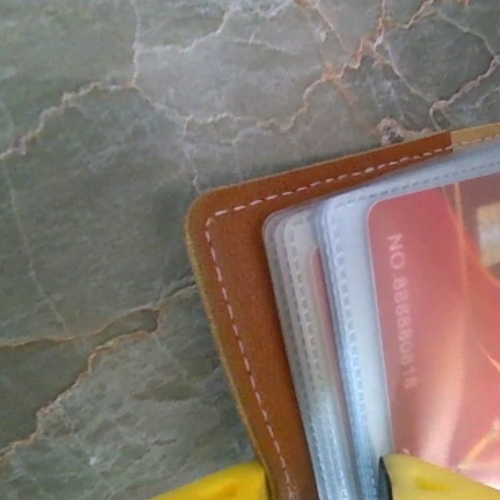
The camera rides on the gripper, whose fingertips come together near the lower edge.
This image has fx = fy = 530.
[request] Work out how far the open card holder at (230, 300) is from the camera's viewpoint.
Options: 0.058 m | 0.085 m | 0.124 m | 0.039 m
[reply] 0.085 m
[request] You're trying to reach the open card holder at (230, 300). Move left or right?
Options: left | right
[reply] left
